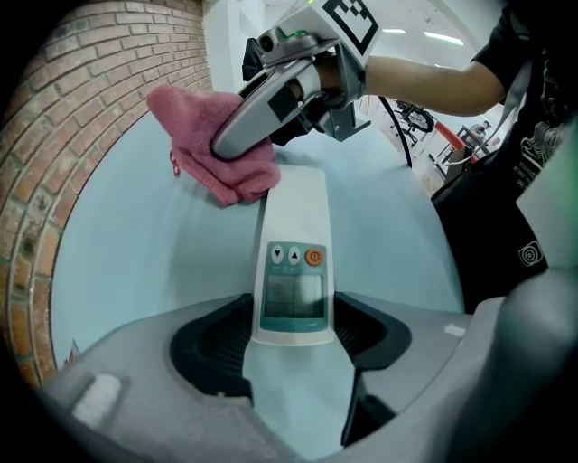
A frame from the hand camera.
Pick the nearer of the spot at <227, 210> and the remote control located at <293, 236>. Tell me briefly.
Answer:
Going with the remote control located at <293, 236>.
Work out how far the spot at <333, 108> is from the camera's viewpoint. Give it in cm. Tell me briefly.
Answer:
That's 10.7 cm.
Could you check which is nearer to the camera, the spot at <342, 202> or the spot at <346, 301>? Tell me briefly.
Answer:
The spot at <346, 301>, it seems.
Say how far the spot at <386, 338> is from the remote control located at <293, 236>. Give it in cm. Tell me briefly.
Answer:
I get 8.2 cm.
